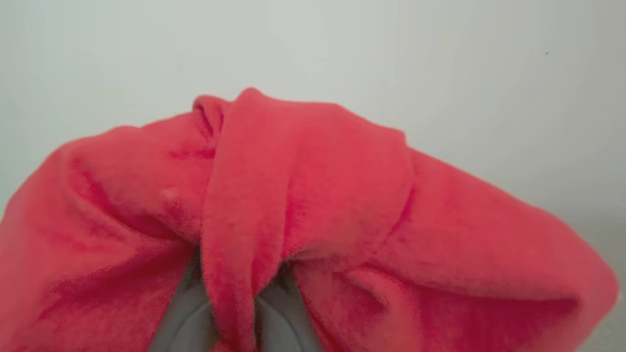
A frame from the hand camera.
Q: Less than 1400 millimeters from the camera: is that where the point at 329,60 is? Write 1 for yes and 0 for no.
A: 1
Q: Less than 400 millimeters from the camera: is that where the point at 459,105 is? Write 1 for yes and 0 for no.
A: 0
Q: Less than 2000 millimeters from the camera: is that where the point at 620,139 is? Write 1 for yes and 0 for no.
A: 1
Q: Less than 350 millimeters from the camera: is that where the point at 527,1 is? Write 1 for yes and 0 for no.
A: 0
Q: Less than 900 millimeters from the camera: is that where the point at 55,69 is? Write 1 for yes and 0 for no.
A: 1
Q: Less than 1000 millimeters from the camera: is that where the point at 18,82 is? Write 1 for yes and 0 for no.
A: 1
